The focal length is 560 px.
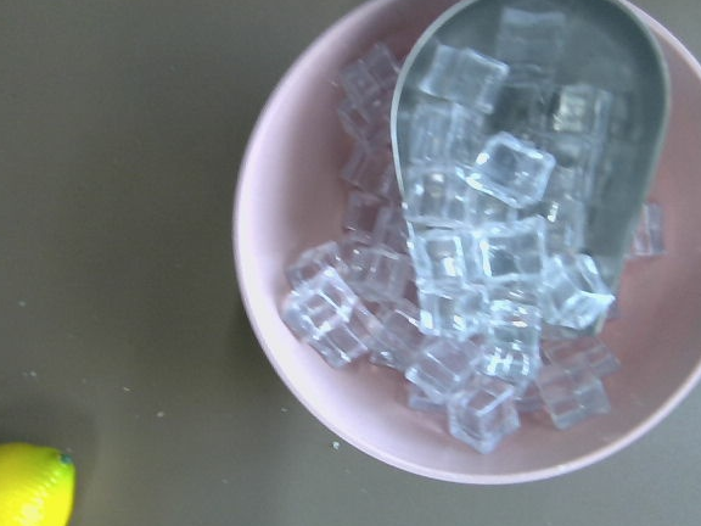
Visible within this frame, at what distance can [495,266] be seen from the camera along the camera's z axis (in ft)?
0.724

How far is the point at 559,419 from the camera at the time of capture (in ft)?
0.790

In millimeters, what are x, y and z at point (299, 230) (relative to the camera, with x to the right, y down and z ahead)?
(-24, -15, 267)

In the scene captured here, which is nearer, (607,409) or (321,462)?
(607,409)

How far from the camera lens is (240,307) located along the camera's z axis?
31.2cm

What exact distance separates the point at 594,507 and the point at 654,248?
0.515 feet

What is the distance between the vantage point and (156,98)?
30.7 centimetres

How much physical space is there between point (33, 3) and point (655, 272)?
0.348 m

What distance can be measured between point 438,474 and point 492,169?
12.0 centimetres

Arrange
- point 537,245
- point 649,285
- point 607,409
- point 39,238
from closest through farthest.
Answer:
point 537,245, point 607,409, point 649,285, point 39,238

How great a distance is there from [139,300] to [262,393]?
85mm

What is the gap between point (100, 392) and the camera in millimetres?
314

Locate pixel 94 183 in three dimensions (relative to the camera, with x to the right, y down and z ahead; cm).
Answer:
(-14.0, -4.4, 30.9)

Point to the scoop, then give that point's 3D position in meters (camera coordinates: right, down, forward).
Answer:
(540,113), at (0.076, -0.060, 0.223)

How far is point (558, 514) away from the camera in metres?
0.317

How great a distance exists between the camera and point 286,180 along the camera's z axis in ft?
0.810

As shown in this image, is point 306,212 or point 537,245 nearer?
point 537,245

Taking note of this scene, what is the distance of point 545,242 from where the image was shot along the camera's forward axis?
0.728ft
